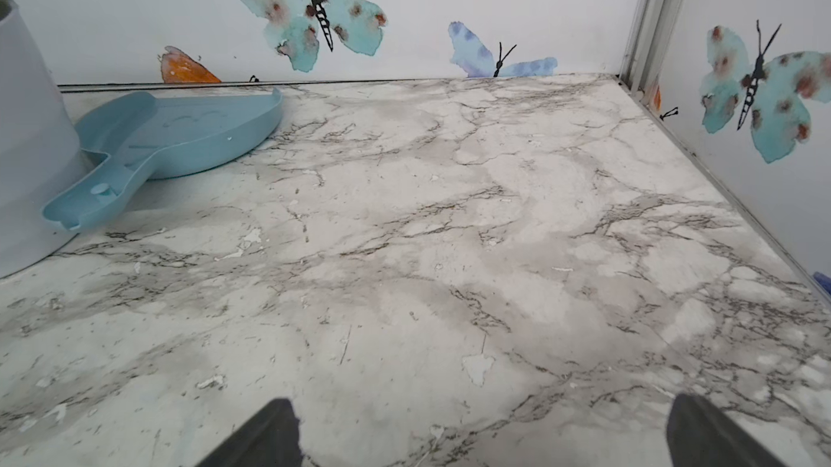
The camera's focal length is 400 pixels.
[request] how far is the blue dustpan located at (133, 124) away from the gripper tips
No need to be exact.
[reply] Right now, the blue dustpan located at (133, 124) is 0.40 meters from the gripper tips.
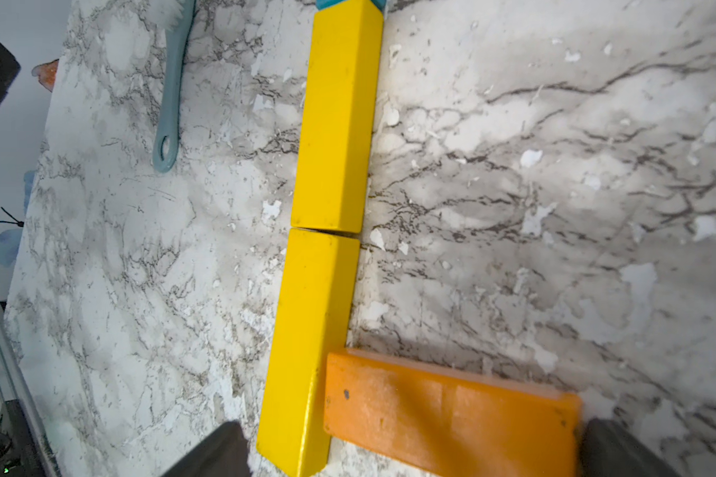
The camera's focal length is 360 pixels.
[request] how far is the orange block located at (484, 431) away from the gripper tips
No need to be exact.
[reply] Right now, the orange block located at (484, 431) is 0.02 meters from the gripper tips.
